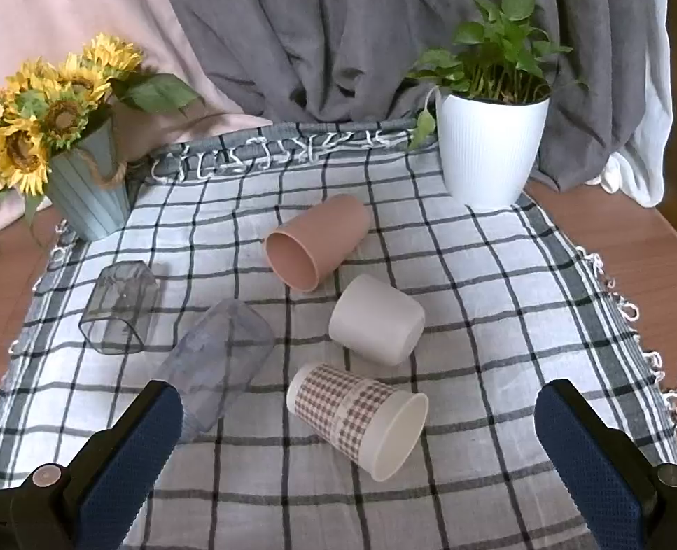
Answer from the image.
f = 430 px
(1) How far are the pink cup seen at (317, 241) and the checked paper cup seen at (359, 420) from each other (millimeters)? A rough figure will do. Answer in JSON.
Solution: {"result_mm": 194}
(2) Ranking the white cup seen at (377, 318) and point (349, 76) by distance from the camera, which comes out farther? Answer in JSON.
Solution: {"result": "point (349, 76)"}
(3) What's the distance from my viewpoint to the checked cloth seen at (282, 514) (millimeters)? A rough figure will do. Answer in JSON.
Solution: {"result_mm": 293}
(4) Estimate the camera's range to point (367, 2). (Unit: millimeters) A rough figure will do. Answer in JSON.
Solution: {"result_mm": 456}
(5) how far apart the sunflower pot seen at (89, 192) and the white cup seen at (377, 318)
(Unit: millimeters) A rough figure will do. Answer in JSON.
Solution: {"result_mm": 428}
(6) For the log: distance between the checked cloth seen at (282, 514) and the white plant pot seen at (492, 150) (millimeters)? A rough figure will do. Answer in JSON.
Solution: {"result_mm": 425}
